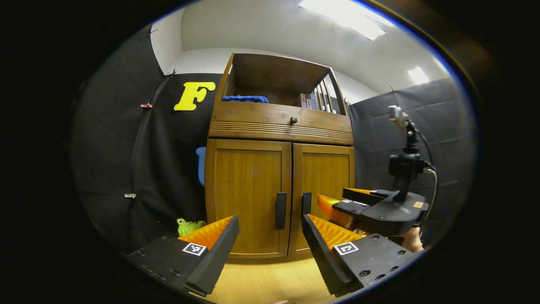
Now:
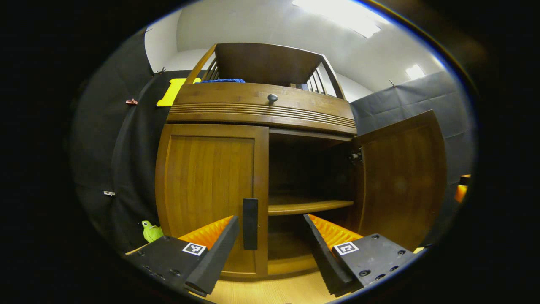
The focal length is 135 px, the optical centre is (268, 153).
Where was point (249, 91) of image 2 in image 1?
[274, 112]
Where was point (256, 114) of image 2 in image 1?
[282, 132]
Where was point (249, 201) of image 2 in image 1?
[281, 194]
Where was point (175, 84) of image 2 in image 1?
[189, 88]
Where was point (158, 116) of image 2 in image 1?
[177, 120]
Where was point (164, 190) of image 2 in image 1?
[214, 191]
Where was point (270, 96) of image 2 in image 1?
[291, 118]
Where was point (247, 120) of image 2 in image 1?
[275, 137]
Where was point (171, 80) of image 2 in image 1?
[185, 84]
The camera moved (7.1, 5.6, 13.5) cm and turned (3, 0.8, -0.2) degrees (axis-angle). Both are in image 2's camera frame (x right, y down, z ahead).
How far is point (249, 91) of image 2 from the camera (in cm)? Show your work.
Match in image 1: (274, 112)
Lens distortion: too large to triangulate
Depth ≈ 34.5 cm
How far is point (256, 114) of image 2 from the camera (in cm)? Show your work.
Match in image 1: (282, 132)
Lens distortion: too large to triangulate
Depth ≈ 33.0 cm
